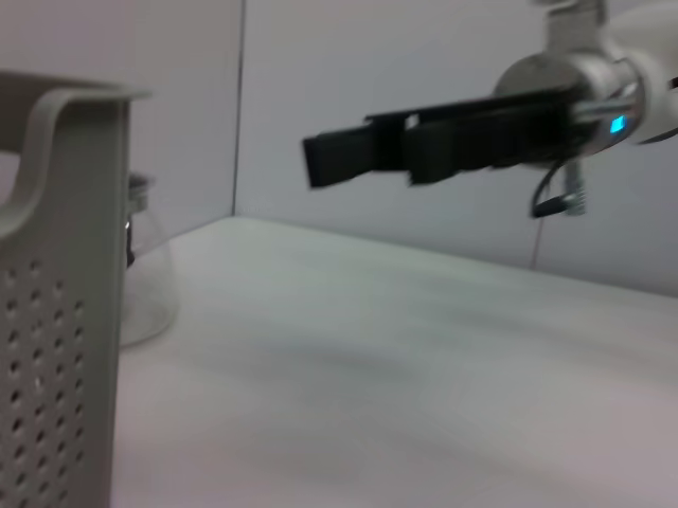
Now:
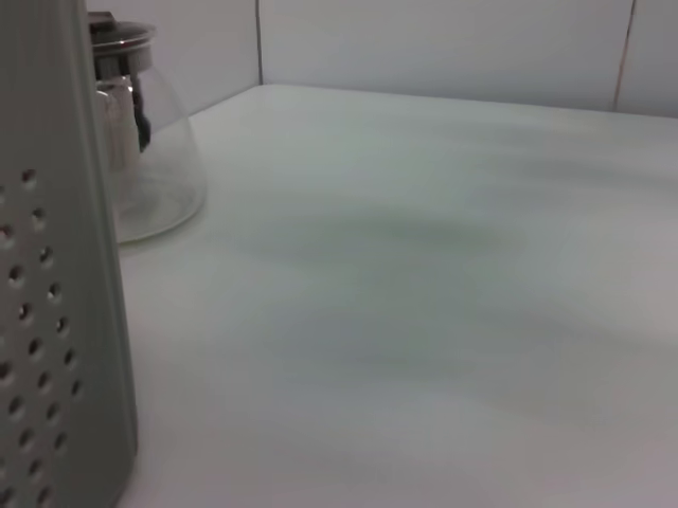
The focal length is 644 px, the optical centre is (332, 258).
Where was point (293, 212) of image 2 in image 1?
[250, 333]
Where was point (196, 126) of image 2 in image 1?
[175, 251]
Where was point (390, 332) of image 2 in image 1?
[320, 443]
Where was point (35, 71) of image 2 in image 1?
[96, 240]
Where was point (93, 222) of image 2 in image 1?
[110, 338]
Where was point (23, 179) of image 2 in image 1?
[76, 307]
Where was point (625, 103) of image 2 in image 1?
[542, 263]
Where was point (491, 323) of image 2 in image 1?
[402, 441]
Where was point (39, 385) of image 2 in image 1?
[57, 452]
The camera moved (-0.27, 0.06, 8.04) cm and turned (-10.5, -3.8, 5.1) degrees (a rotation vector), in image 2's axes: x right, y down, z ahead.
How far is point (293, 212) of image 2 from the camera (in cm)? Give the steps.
Match in image 1: (250, 333)
Lens distortion: small
Corrected for the turn = (250, 333) rotated by (10.5, 3.8, -5.1) degrees = (295, 220)
Parallax in y = 220 − 212 = 8 px, too small to triangulate
Estimated depth ≈ 43.6 cm
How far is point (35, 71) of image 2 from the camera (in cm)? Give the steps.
Match in image 1: (96, 240)
Lens distortion: small
Corrected for the turn = (96, 240) rotated by (10.5, 3.8, -5.1) degrees = (134, 141)
Parallax in x = 134 − 35 = 99 px
Pixels from centre = 134 − 332 = -198 px
Depth = (focal length × move right − pixels from centre × move ahead) ÷ parallax = (644 × (-0.27) − (-198) × 8.04) ÷ 99 = (-173.88 − (-1591.92)) ÷ 99 = 1418.04 ÷ 99 = 14.3 cm
